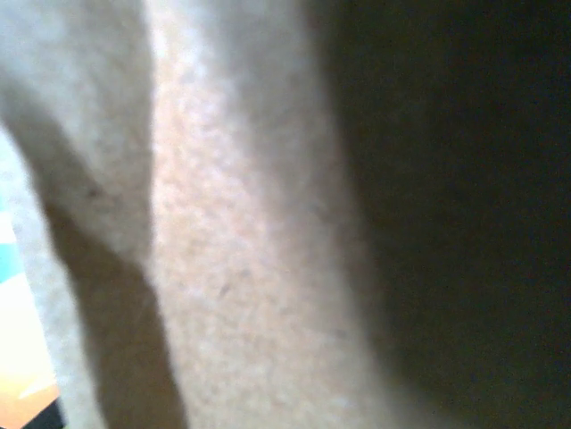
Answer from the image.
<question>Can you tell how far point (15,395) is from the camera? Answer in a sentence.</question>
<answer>Point (15,395) sits 47.5 centimeters from the camera.</answer>
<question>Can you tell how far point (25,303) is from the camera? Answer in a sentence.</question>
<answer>Point (25,303) sits 47.8 centimeters from the camera.</answer>
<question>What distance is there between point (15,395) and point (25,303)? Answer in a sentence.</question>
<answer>Measured point to point, point (15,395) and point (25,303) are 12.4 centimeters apart.</answer>
